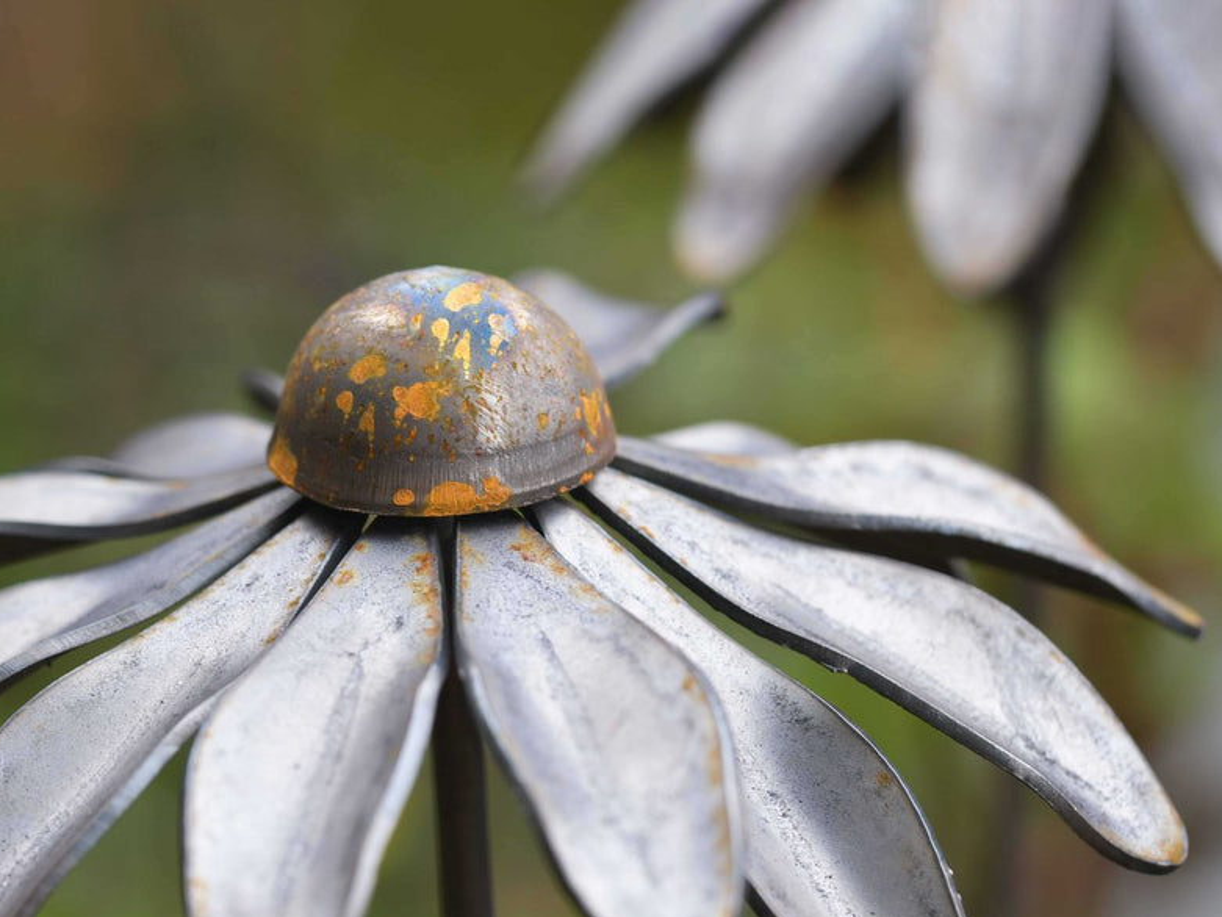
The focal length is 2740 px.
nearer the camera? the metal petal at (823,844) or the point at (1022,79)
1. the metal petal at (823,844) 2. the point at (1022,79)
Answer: 1. the metal petal at (823,844)
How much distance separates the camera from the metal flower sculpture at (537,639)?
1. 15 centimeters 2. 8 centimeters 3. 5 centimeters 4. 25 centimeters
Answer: 4. 25 centimeters
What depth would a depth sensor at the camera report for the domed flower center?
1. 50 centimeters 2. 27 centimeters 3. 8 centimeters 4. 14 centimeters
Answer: 2. 27 centimeters
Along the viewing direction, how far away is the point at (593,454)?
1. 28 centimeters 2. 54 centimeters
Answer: 1. 28 centimeters
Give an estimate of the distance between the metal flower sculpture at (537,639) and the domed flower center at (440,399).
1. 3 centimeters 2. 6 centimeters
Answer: 1. 3 centimeters
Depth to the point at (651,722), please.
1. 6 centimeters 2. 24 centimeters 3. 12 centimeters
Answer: 2. 24 centimeters
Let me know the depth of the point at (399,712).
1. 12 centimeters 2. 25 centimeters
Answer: 2. 25 centimeters
